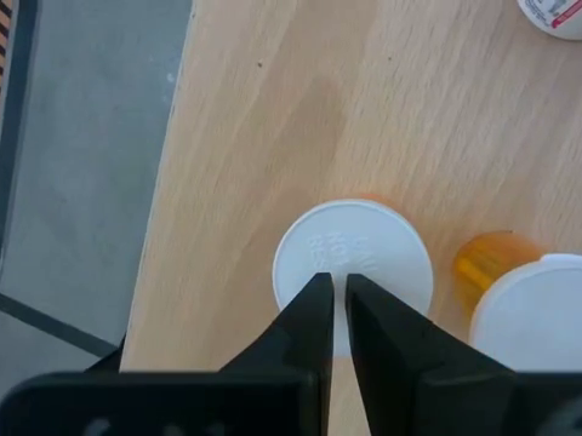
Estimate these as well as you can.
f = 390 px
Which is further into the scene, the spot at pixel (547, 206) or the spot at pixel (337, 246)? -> the spot at pixel (547, 206)
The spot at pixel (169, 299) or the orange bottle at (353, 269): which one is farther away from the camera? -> the spot at pixel (169, 299)
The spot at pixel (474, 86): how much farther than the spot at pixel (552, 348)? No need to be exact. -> 52 mm
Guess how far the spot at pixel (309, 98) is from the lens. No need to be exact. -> 164 mm
